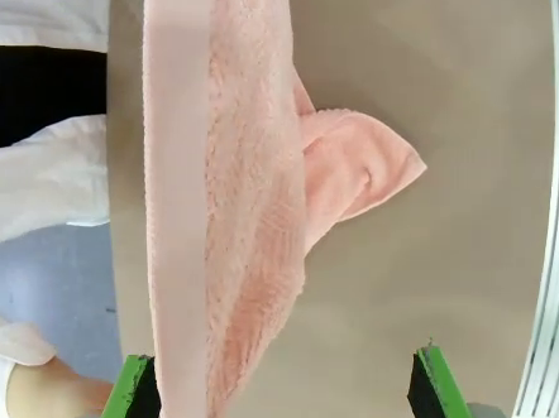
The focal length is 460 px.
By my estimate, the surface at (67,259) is 179 cm from the camera.
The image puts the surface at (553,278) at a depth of 62 cm.
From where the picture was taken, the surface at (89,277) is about 177 cm away.
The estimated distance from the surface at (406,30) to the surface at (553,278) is 44 cm.
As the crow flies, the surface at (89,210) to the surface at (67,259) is 132 cm.
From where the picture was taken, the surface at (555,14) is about 56 cm away.
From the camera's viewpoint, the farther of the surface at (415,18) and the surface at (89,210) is the surface at (89,210).
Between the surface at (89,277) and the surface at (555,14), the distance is 180 cm.
